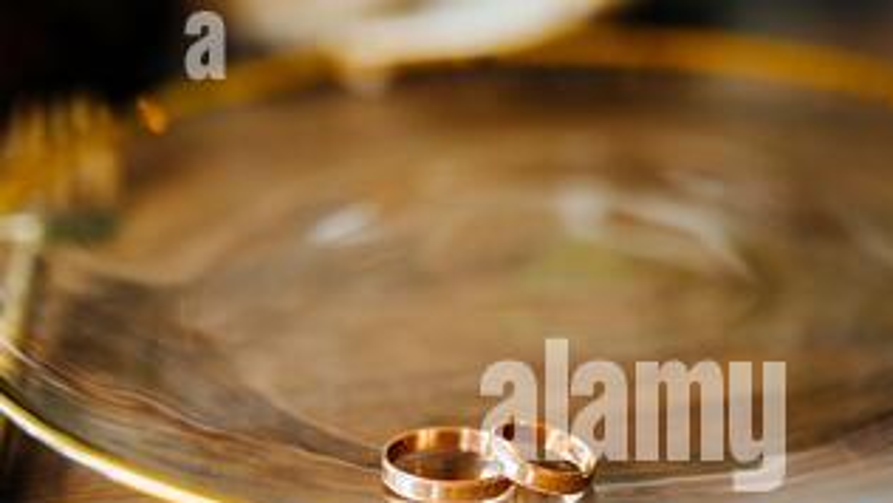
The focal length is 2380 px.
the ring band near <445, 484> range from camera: 39.5cm
